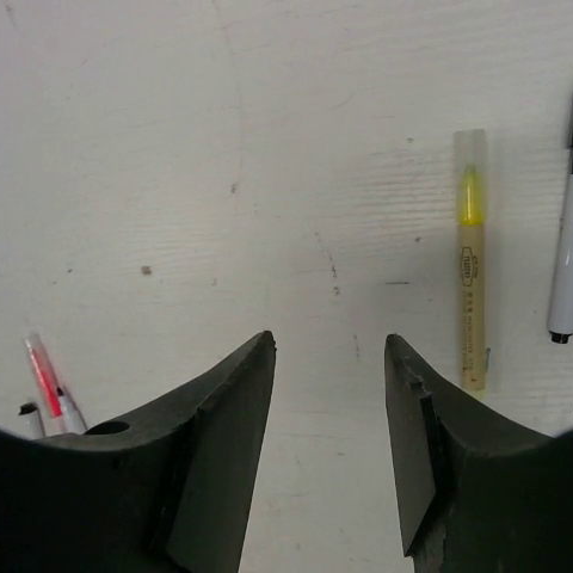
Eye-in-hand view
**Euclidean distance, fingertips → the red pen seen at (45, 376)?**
241 mm

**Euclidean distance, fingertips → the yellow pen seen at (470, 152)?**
112 mm

